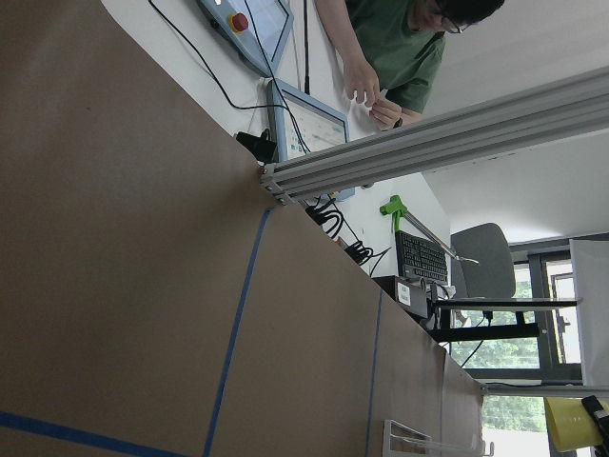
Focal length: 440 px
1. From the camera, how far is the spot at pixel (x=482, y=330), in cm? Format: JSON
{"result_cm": 130.8}
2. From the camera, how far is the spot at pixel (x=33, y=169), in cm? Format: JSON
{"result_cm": 38.9}
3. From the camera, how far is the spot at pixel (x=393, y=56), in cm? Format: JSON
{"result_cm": 136.5}
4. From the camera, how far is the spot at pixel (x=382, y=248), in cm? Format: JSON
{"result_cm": 124.9}
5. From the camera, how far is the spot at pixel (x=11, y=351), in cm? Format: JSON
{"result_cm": 35.3}
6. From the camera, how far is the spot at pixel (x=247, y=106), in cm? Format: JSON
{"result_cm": 82.9}
